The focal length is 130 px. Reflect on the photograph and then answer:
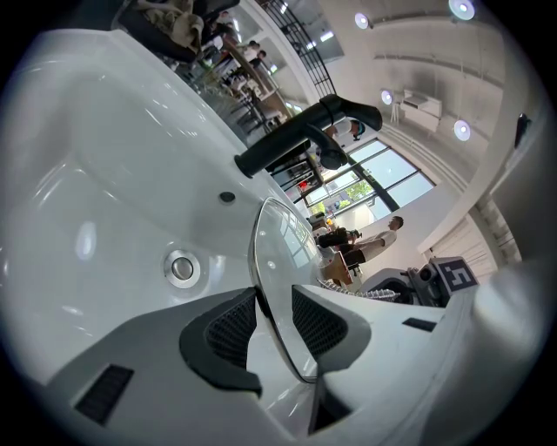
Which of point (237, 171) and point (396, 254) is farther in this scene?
point (396, 254)

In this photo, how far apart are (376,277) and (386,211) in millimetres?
4234

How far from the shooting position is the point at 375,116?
0.323 ft

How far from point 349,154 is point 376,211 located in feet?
9.05

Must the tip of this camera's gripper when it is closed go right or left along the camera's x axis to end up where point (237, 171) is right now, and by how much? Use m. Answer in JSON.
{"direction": "left", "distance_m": 0.066}

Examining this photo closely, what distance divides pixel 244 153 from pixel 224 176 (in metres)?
0.05

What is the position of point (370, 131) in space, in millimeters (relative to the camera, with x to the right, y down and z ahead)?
(3883, -3632, 4078)

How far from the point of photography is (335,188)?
440.5cm

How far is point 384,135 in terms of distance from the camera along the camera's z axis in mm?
3709

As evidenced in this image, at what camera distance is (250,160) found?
18.2 centimetres

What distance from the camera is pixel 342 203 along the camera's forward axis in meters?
4.03

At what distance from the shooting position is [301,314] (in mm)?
85

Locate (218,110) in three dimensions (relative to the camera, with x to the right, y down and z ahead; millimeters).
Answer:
(-913, -1769, 1658)

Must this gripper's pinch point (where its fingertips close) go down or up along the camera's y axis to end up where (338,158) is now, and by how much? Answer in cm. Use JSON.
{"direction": "up", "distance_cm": 11.3}

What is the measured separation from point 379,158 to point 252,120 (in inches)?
175.70

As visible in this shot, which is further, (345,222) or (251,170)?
(345,222)

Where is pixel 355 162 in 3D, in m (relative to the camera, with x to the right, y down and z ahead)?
(3.055, -2.186, 4.336)

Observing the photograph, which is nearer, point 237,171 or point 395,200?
point 237,171

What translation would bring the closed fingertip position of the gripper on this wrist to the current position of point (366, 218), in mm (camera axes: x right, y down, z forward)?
(2640, -94, 3254)

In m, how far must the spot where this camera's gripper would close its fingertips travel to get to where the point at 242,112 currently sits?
3.29

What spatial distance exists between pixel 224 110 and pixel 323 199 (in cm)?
390.0

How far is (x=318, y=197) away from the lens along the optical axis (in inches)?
182.79

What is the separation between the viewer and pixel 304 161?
1.88 m

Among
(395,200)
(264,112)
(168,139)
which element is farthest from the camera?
(395,200)

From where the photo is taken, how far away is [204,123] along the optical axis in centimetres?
15.6

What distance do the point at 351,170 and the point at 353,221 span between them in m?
2.11

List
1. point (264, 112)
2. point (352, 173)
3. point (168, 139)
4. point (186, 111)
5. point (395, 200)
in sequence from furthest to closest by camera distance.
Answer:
point (352, 173) > point (395, 200) > point (264, 112) > point (186, 111) > point (168, 139)
